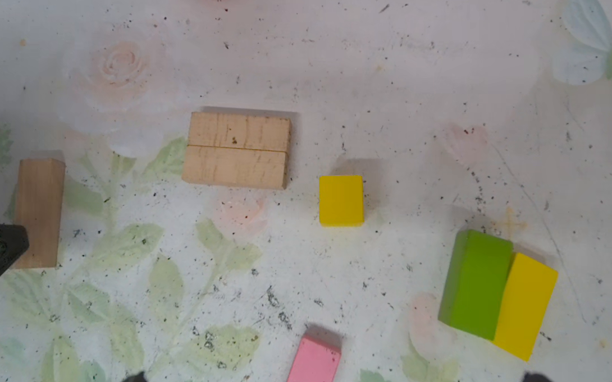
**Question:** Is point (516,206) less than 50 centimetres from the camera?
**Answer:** Yes

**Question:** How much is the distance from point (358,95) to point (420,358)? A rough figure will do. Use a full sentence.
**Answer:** The Euclidean distance from point (358,95) to point (420,358) measures 19 centimetres.

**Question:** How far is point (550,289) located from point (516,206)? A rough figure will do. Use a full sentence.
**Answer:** From point (550,289) to point (516,206) it is 6 centimetres.

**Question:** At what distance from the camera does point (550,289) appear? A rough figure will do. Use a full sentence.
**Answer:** The distance from the camera to point (550,289) is 24 centimetres.

